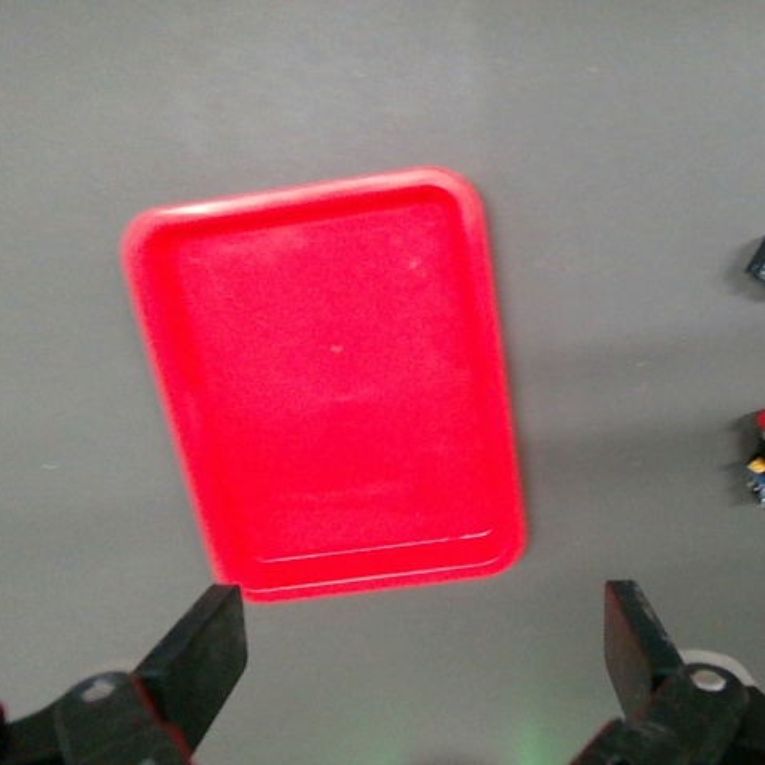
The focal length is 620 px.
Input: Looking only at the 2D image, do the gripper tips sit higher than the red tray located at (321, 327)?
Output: no
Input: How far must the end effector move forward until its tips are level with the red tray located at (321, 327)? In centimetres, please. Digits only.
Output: 33.5
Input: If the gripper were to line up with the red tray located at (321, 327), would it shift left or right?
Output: left
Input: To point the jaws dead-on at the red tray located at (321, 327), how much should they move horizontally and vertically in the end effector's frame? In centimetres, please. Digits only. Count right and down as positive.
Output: [-10.5, -8.2]
